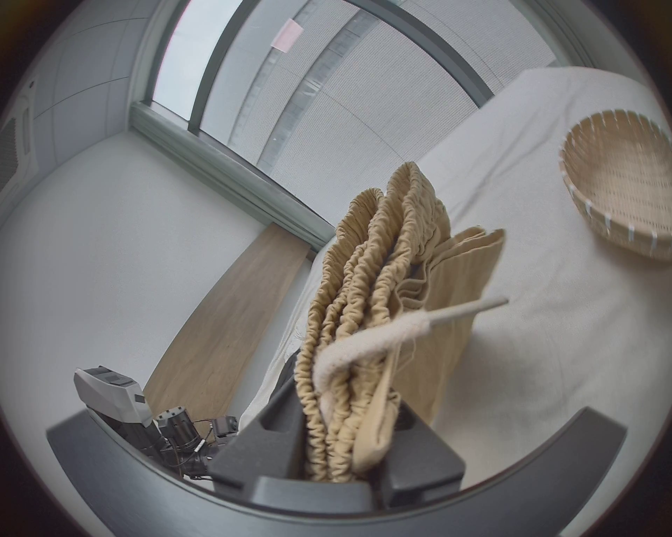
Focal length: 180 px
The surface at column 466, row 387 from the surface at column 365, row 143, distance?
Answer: About 126.7 cm, straight-line.
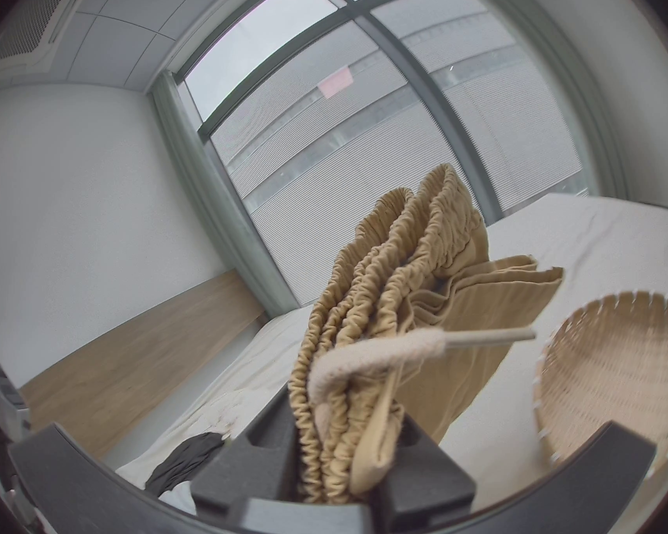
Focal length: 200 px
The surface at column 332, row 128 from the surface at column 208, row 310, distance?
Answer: About 132.4 cm, straight-line.
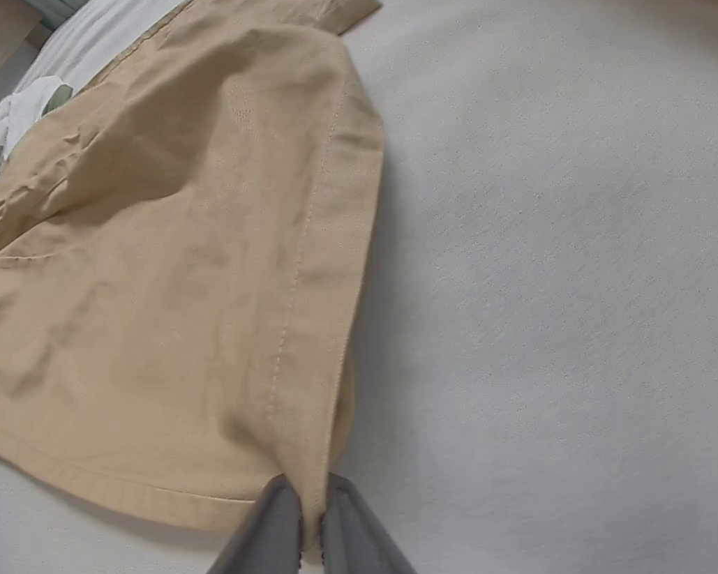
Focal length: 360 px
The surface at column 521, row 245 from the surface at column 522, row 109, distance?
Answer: About 5.9 cm, straight-line.
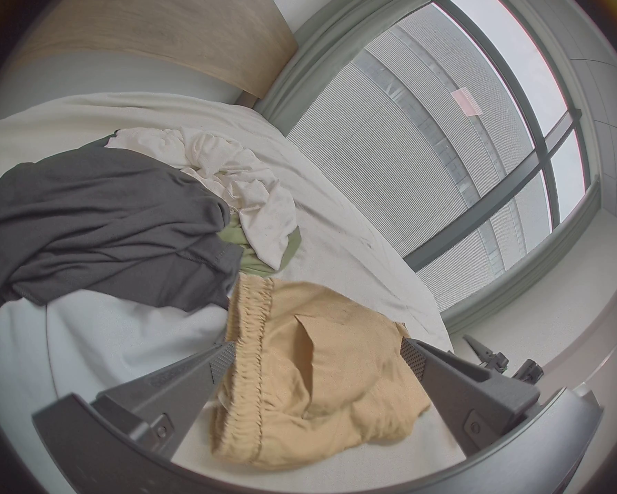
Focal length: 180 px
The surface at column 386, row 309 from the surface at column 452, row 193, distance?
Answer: About 119.8 cm, straight-line.
